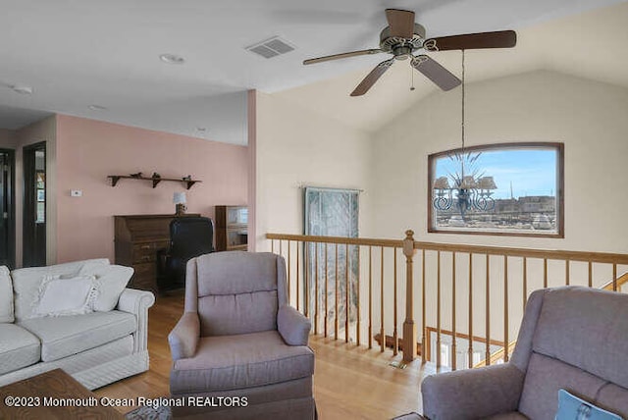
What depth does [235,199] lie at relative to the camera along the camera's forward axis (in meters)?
6.57

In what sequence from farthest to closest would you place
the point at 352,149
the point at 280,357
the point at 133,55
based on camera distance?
the point at 352,149, the point at 133,55, the point at 280,357

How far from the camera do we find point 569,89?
4.15m

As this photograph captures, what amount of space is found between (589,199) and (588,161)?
18.2 inches

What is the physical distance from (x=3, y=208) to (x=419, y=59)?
619 centimetres

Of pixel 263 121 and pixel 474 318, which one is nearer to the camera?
pixel 263 121

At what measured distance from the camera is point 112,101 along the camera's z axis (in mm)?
3805

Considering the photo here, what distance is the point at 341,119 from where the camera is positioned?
4848mm

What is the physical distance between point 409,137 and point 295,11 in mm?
3697

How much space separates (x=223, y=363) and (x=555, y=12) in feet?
9.33

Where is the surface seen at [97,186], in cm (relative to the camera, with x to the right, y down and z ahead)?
(-294, -31, 459)

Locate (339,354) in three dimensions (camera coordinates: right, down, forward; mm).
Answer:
(220, 1272, 2963)

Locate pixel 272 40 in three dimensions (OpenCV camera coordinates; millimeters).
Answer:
(-301, -1221, 2432)

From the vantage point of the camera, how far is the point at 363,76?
4012mm

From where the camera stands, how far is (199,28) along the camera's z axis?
7.44 feet

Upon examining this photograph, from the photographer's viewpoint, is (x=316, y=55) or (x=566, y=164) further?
(x=566, y=164)

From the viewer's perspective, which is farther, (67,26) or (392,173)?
(392,173)

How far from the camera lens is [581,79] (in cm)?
408

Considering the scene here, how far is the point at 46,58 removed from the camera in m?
2.70

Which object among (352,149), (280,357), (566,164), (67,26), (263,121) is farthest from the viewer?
(352,149)

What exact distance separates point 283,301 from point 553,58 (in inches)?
163

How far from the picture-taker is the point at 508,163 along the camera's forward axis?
4.67 m

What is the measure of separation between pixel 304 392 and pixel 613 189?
14.1 feet
